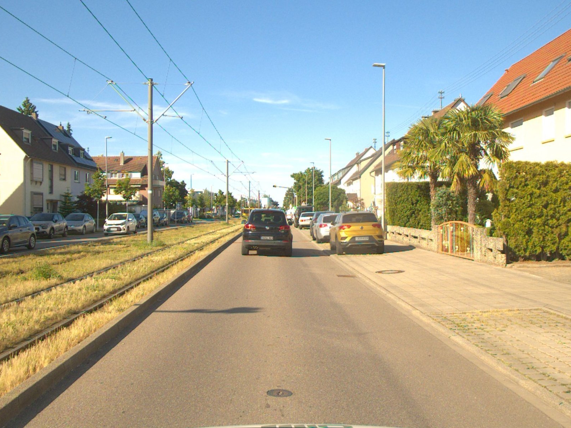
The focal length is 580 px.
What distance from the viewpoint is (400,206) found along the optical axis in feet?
94.4

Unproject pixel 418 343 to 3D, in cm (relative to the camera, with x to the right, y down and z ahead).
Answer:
(157, 146, 686)

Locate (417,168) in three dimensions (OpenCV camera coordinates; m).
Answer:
(6.00, -1.97, 26.25)

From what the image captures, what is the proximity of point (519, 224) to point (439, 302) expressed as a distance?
6593 millimetres

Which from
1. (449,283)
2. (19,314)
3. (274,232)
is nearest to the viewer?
(19,314)

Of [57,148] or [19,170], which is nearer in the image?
[19,170]

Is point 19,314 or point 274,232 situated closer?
point 19,314

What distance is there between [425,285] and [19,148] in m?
49.7

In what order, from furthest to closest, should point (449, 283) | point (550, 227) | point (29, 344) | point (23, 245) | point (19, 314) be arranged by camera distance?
1. point (23, 245)
2. point (550, 227)
3. point (449, 283)
4. point (19, 314)
5. point (29, 344)

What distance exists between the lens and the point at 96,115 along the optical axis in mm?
25902

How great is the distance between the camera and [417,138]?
87.0 ft

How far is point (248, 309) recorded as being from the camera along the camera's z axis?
30.1ft

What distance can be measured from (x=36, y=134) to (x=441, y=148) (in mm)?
51270

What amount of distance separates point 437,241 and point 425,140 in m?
7.26

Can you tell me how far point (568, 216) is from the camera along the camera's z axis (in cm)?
1549

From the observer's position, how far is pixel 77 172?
67633 mm

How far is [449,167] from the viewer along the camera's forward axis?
22238mm

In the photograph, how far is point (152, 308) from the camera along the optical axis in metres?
9.03

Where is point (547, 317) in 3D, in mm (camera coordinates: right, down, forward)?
(3748, 1417, 8319)

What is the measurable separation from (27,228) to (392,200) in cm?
1693

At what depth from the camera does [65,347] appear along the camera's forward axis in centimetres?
621

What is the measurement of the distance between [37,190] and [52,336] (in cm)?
5330

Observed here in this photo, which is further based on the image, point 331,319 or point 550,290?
point 550,290
